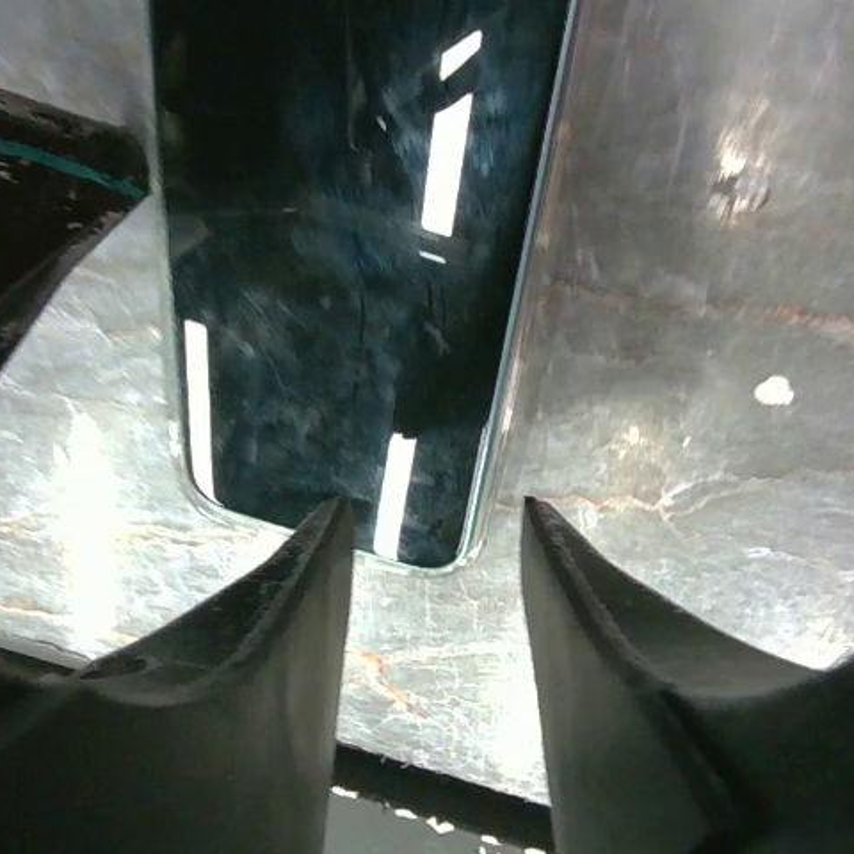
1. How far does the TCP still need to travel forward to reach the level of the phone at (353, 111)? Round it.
0.05 m.
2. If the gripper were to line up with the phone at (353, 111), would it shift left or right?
Left.
